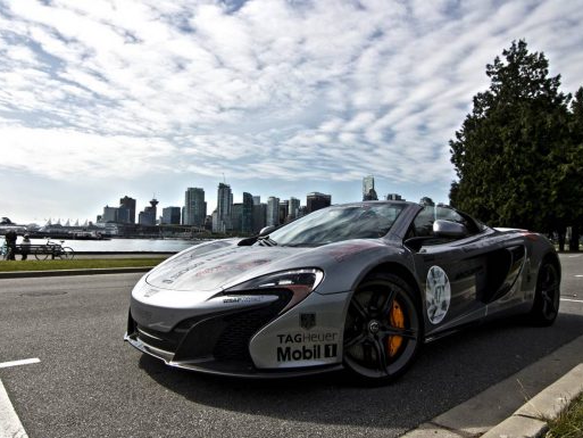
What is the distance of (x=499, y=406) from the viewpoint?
2837 millimetres

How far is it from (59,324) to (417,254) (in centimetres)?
363

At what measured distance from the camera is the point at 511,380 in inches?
132

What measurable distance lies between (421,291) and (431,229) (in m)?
0.87

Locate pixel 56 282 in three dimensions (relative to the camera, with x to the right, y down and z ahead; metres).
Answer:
(-4.70, 1.27, 9.21)

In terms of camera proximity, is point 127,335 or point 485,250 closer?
point 127,335

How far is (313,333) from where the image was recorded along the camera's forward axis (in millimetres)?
2808

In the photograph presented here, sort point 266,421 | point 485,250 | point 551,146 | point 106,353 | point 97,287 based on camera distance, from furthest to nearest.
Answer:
point 551,146, point 97,287, point 485,250, point 106,353, point 266,421

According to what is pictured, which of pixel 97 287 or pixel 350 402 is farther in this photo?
pixel 97 287

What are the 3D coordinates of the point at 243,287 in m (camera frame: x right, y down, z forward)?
(-0.29, 0.41, 2.80)

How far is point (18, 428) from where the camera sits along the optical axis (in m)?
2.27

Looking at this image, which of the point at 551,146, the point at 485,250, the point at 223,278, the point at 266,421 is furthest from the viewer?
the point at 551,146

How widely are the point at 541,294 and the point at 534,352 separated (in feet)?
4.27

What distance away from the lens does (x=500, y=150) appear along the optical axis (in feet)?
142

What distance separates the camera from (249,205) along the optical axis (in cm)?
4229

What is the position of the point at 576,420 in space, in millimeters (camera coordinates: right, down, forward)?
(1451, 1027, 2507)

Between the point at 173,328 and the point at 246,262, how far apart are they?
66cm

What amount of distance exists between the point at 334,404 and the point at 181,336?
979 millimetres

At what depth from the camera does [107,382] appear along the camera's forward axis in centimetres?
301

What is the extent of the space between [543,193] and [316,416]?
43.0m

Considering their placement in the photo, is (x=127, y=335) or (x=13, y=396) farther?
(x=127, y=335)

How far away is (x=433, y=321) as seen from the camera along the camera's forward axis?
369cm

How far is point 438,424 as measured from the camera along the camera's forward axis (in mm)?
2546
